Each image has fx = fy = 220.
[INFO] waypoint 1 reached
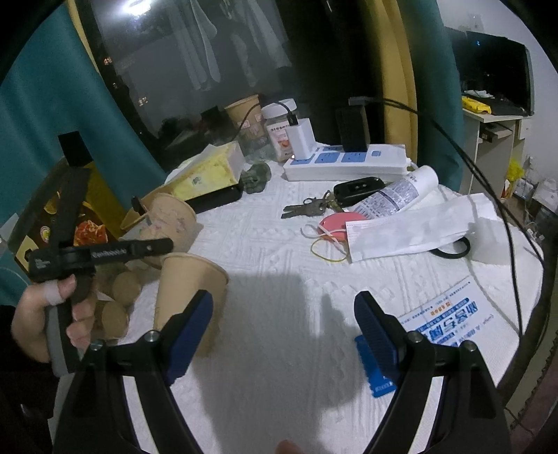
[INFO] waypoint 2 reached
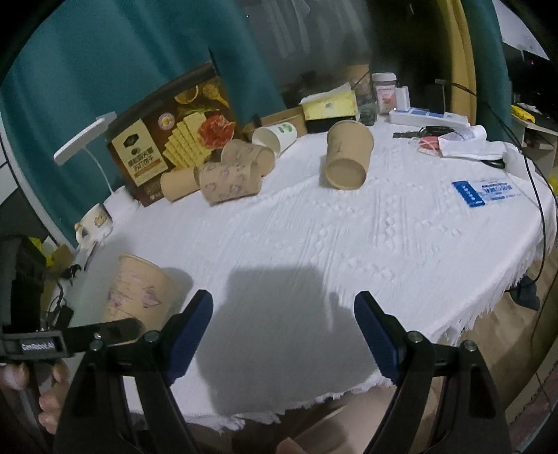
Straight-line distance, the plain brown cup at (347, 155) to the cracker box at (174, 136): 15.6 inches.
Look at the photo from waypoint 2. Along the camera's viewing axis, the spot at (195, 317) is 3.6 inches out.
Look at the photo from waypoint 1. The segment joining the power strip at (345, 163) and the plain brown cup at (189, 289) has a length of 9.8 inches.
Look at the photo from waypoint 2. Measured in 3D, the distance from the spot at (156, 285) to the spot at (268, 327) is 4.2 inches.
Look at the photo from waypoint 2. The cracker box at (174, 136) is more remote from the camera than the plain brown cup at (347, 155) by 7.0 inches.
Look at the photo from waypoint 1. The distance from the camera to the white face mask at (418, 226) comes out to 7.1 inches.
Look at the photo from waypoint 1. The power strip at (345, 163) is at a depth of 11.0 inches.
